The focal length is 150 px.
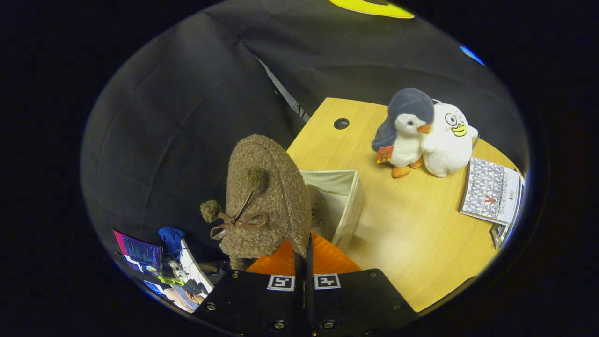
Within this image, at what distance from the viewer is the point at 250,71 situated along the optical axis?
1.676 feet

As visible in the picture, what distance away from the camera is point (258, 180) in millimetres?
131

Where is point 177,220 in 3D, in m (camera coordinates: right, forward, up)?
(-0.687, 0.581, -0.283)

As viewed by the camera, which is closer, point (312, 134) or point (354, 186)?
point (354, 186)

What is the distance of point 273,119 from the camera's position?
771mm

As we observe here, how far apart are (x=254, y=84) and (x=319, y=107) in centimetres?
33.5

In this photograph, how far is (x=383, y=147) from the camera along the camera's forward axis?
28.5cm

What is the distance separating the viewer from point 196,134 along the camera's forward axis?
0.51 m

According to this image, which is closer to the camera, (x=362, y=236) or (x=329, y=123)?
(x=362, y=236)

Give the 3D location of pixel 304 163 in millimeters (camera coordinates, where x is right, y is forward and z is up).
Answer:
(1, 510, 44)

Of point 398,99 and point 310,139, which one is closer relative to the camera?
point 398,99

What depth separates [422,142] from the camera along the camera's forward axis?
0.23m

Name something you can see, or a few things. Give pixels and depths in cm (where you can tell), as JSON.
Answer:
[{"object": "storage box", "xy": [348, 206], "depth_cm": 21.6}, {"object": "brown shoe", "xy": [266, 196], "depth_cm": 12.9}, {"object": "bench", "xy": [412, 234], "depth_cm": 26.8}, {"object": "booklet", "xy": [490, 190]}]

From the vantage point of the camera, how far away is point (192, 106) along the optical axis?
0.43 meters

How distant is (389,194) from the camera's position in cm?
34.2

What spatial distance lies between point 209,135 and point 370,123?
648 mm

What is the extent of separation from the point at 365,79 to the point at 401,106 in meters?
0.36

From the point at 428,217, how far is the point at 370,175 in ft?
0.68
